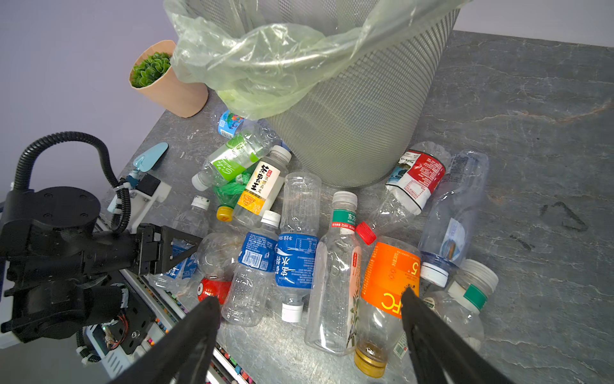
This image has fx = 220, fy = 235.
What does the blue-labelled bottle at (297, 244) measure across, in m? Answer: roughly 0.058 m
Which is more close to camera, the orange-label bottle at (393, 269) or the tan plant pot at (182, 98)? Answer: the orange-label bottle
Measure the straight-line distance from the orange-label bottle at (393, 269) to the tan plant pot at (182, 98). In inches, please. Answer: roughly 22.4 in
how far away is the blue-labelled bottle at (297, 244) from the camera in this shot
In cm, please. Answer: roughly 31.8 cm
